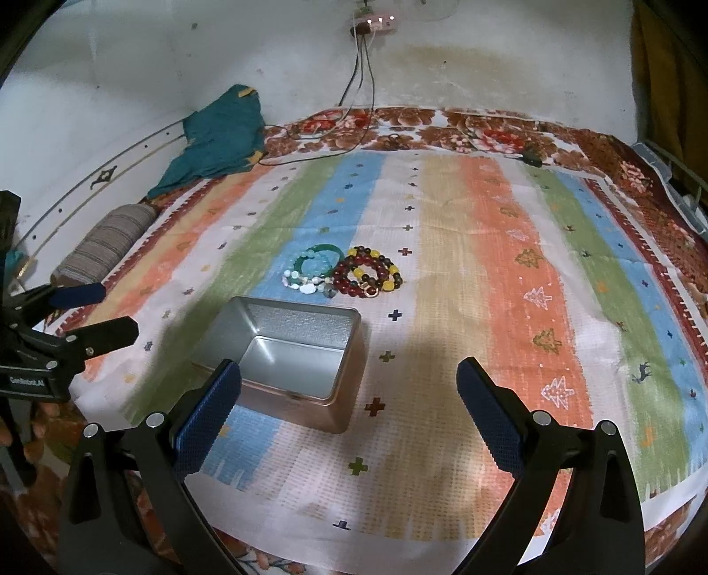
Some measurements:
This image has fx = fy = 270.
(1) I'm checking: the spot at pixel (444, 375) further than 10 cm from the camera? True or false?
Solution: true
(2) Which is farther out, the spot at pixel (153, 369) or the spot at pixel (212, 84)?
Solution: the spot at pixel (212, 84)
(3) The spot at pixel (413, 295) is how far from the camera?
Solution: 32.6 cm
